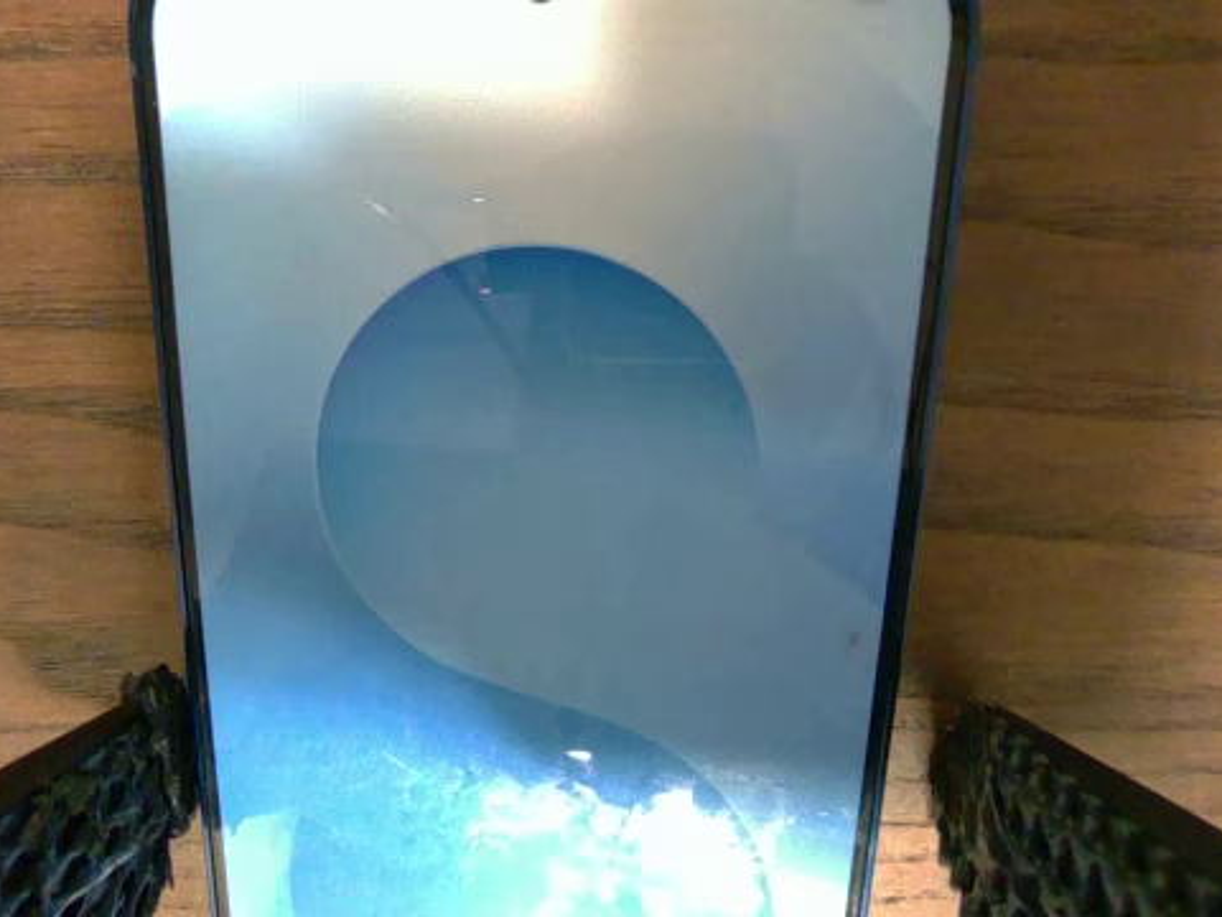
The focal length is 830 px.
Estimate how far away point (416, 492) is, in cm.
8.2
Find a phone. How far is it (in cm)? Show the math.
Location: (551, 225)
Edges: (171, 458), (922, 458)
Size in the image = 922 - 171 = 751 px
Real size ≈ 7.5 cm
Depth = focal length × real size / size in the image = 830 × 7.5 / 751 = 8.3 cm
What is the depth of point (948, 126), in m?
0.076
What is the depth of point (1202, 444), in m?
0.086
